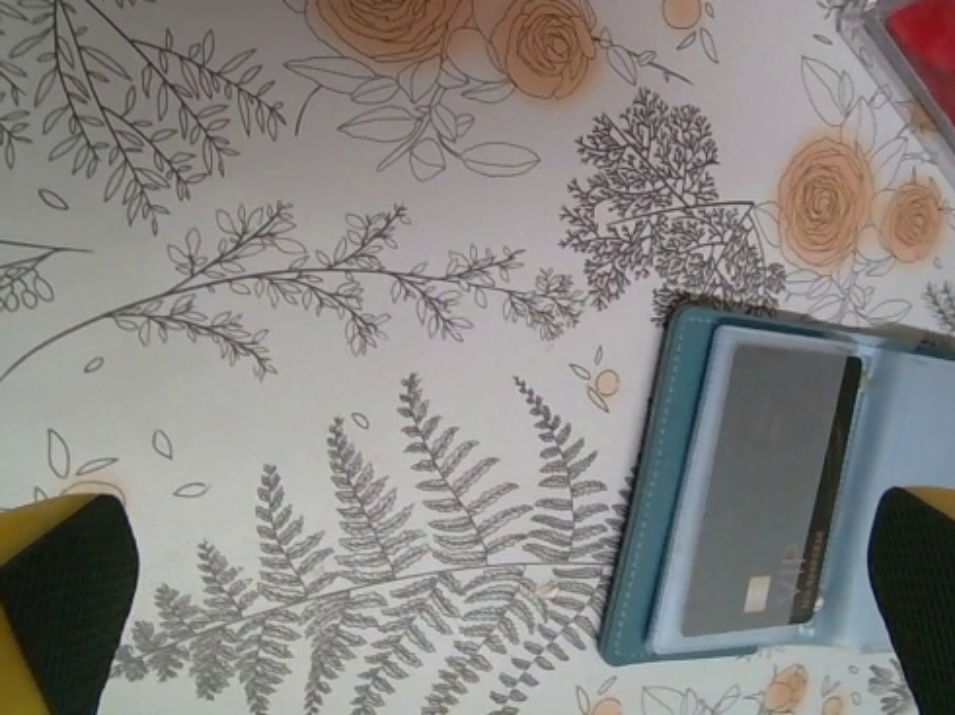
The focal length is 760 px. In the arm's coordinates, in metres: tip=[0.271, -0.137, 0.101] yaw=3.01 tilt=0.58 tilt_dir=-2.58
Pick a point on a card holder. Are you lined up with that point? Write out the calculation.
Card holder: at (915, 392)
Spot straight below the gripper: (324, 369)
Offset right in the image ≈ 0.183 m
Offset up in the image ≈ -0.028 m
Image right, in the arm's axes = (cos(yaw), sin(yaw)) = (cos(3.01), sin(3.01)) = (-0.991, 0.131)
Image up, in the arm's axes = (-sin(yaw), cos(yaw)) = (-0.131, -0.991)
Move = offset right × image right + offset up × image up = 0.183 × (-0.991, 0.131) + (-0.028) × (-0.131, -0.991) = (-0.178, 0.052) m
Goal = tip + move = (0.271, -0.137) + (-0.178, 0.052) = (0.093, -0.085) m
Length of the move = √((-0.178)² + 0.052²) = 0.185 m
Lined up (within 0.02 m)? 0.185 ≥ 0.02, so no
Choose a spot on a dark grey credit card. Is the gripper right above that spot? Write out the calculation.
Dark grey credit card: at (788, 408)
Spot straight below the gripper: (324, 369)
Offset right in the image ≈ 0.133 m
Offset up in the image ≈ -0.027 m
Image right, in the arm's axes = (cos(yaw), sin(yaw)) = (cos(3.01), sin(3.01)) = (-0.991, 0.131)
Image up, in the arm's axes = (-sin(yaw), cos(yaw)) = (-0.131, -0.991)
Move = offset right × image right + offset up × image up = 0.133 × (-0.991, 0.131) + (-0.027) × (-0.131, -0.991) = (-0.128, 0.044) m
Goal = tip + move = (0.271, -0.137) + (-0.128, 0.044) = (0.143, -0.093) m
Length of the move = √((-0.128)² + 0.044²) = 0.135 m
Lined up (within 0.02 m)? 0.135 ≥ 0.02, so no
